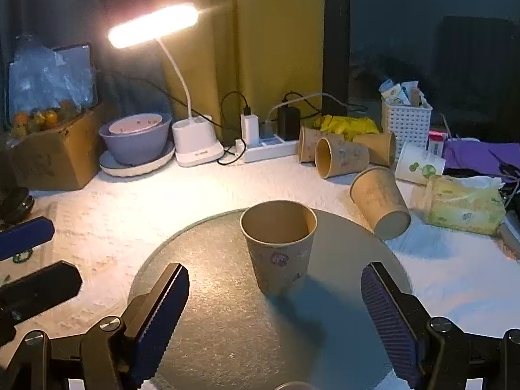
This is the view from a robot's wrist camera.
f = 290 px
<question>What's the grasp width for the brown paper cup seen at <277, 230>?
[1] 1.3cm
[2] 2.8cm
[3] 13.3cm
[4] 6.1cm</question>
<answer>[4] 6.1cm</answer>
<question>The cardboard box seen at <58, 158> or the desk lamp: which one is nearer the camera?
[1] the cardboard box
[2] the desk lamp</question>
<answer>[1] the cardboard box</answer>
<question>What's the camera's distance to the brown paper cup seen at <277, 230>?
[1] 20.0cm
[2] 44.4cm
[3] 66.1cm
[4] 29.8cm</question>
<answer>[4] 29.8cm</answer>
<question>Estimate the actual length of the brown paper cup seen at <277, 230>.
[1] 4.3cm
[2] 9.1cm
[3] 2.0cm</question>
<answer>[2] 9.1cm</answer>
